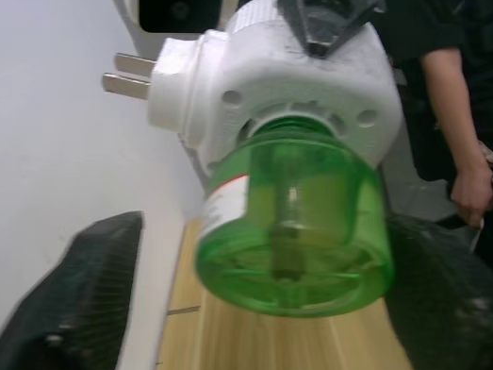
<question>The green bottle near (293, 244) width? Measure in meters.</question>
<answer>0.039 m</answer>
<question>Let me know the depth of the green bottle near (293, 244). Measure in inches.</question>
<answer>2.9 in</answer>
